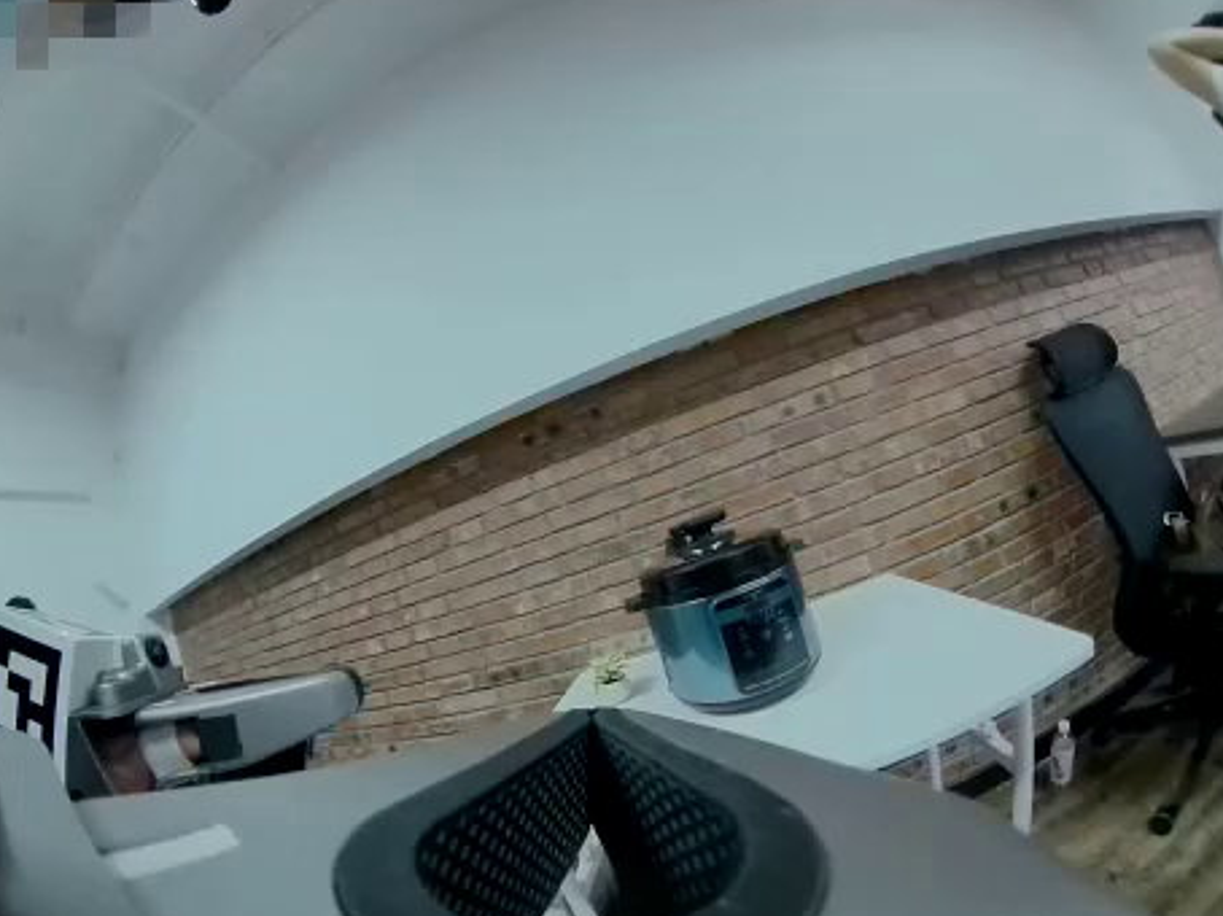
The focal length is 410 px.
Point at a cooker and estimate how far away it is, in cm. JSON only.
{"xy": [725, 615], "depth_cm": 50.0}
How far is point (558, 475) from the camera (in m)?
1.046
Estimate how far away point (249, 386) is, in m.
1.211
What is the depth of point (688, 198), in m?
0.834
